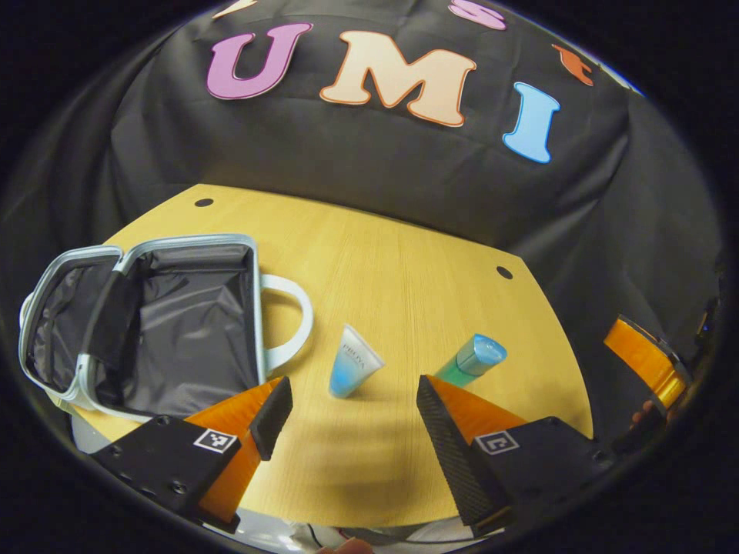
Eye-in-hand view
Between the wooden table at pixel <389, 261> and the blue cap at pixel <473, 360>, the nearer to the camera turns out to be the blue cap.
Of point <272, 418> and point <352, 435>, the camera is farther from point <352, 435>.
Measured from the camera, the closer of point <396, 455> and the small suitcase at pixel <158, 323> is point <396, 455>.
